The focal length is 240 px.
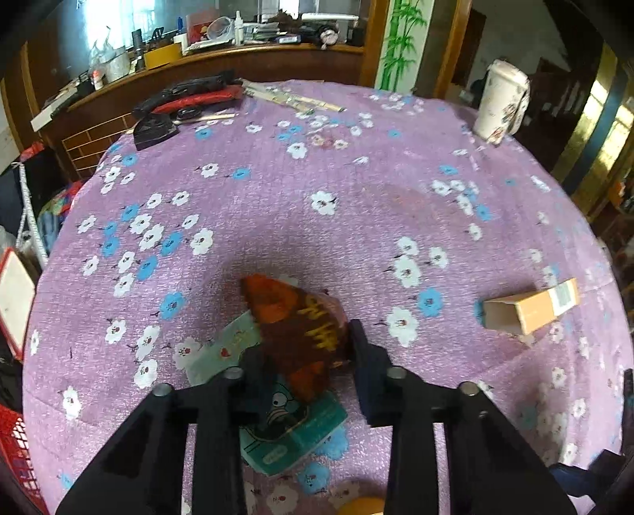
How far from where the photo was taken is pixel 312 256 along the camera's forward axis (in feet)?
0.566

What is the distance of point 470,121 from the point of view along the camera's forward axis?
0.405 m

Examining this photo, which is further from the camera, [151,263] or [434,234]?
[434,234]

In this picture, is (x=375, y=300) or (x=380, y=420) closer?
(x=380, y=420)

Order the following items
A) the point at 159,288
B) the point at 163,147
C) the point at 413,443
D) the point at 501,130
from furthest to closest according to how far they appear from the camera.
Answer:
the point at 501,130, the point at 163,147, the point at 159,288, the point at 413,443

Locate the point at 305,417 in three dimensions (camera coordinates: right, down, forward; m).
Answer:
(-0.005, 0.074, 0.101)

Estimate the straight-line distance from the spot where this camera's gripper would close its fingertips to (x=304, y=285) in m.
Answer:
0.037

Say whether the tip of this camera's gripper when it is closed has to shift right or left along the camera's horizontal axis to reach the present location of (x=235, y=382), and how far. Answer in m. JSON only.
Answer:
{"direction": "left", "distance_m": 0.027}

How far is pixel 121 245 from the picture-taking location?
0.540 ft

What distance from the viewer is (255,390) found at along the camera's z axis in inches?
2.88

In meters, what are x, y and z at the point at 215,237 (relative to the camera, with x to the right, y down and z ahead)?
(-0.076, -0.020, 0.174)

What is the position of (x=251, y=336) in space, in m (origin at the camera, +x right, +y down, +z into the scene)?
(-0.035, 0.040, 0.127)

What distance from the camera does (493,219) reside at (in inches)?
8.74

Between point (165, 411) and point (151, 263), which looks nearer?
point (165, 411)

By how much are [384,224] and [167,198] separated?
0.664 ft

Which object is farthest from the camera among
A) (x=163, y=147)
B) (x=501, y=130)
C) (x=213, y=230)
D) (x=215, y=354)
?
(x=501, y=130)

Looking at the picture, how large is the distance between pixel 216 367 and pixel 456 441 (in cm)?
11.8

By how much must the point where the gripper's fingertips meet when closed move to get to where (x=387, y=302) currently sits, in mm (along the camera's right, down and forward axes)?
(49, -9, 28)

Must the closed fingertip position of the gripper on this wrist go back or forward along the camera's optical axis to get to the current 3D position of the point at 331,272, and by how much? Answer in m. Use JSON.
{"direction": "forward", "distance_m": 0.036}

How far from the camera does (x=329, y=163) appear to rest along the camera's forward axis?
237 millimetres

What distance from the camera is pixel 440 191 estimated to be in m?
0.233

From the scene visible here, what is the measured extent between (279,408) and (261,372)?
0.037 metres

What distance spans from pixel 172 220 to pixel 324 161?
16.0 centimetres

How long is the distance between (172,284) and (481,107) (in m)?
0.574

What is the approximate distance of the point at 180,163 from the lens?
0.229 m

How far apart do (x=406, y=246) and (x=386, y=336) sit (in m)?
0.079

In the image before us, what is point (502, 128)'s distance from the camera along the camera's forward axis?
0.321 metres
